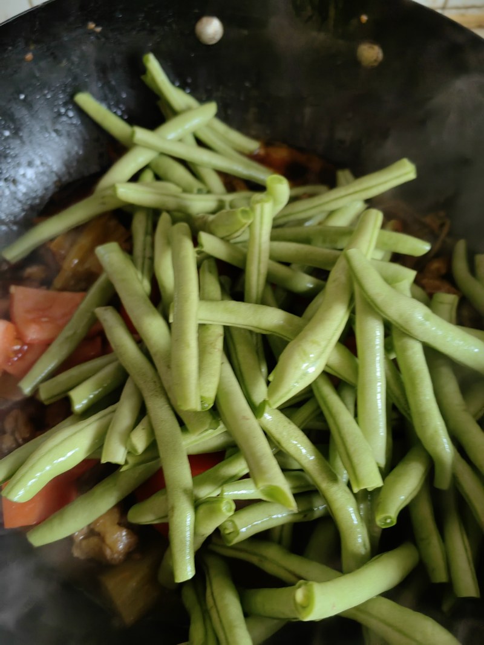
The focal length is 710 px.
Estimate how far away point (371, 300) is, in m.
0.251
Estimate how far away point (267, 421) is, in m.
0.248
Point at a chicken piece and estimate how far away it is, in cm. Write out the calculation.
Location: (105, 539)
Endpoints: (72, 550), (132, 531)
Span in pixels = sqrt((132 - 72)**2 + (550 - 531)**2) = 63 px
True span ~ 2.5 cm
Depth = focal length * true span / span in pixels = 710 * 2.5 / 63 = 28.2 cm
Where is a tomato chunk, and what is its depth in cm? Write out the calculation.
Location: (41, 312)
Endpoints: (11, 317), (78, 305)
Span in pixels = sqrt((78 - 11)**2 + (317 - 305)**2) = 68 px
True span ~ 3.0 cm
Depth = focal length * true span / span in pixels = 710 * 3.0 / 68 = 31.3 cm
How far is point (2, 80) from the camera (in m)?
0.334
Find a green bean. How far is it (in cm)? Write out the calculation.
Location: (164, 440)
Endpoints: (114, 309), (193, 574)
Span in pixels = sqrt((193 - 114)**2 + (574 - 309)**2) = 277 px
True span ~ 9.7 cm
Depth = focal length * true span / span in pixels = 710 * 9.7 / 277 = 24.9 cm
